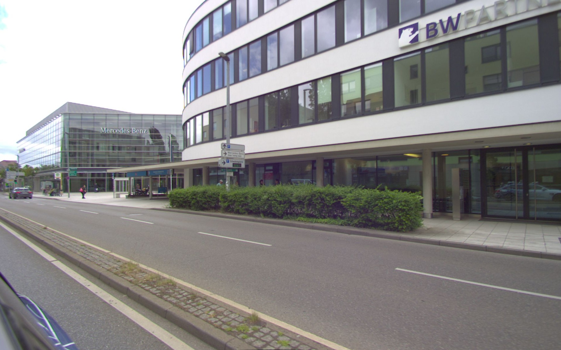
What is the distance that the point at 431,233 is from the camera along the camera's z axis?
9.59 meters

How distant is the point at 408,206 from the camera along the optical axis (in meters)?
8.66

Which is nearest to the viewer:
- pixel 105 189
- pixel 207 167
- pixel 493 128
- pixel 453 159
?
pixel 493 128

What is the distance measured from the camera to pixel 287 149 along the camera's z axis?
1684 cm

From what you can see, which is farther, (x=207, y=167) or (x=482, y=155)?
(x=207, y=167)

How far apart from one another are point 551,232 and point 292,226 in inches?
330

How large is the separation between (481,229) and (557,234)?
194 centimetres

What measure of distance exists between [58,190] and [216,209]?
4148cm

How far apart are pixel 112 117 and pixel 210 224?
59.5 metres

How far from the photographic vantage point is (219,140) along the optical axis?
73.7ft

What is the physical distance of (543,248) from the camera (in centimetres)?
713

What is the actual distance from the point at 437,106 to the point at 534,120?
10.1ft

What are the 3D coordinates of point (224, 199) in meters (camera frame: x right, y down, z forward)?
(-2.54, 1.23, 14.38)

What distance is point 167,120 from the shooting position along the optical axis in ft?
207

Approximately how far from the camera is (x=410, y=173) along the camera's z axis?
36.6 m

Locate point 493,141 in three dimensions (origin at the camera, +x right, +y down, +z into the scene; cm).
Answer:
(682, -100, 917)

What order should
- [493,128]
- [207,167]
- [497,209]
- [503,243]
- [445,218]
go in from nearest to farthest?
[503,243]
[493,128]
[497,209]
[445,218]
[207,167]

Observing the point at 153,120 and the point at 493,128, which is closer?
the point at 493,128

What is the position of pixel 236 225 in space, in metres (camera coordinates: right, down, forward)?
(-1.71, 2.18, 12.56)

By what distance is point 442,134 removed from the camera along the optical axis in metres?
11.6

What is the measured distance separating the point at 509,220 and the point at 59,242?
15.2 metres

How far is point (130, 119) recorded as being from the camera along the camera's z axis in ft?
205

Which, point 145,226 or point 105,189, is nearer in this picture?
point 145,226
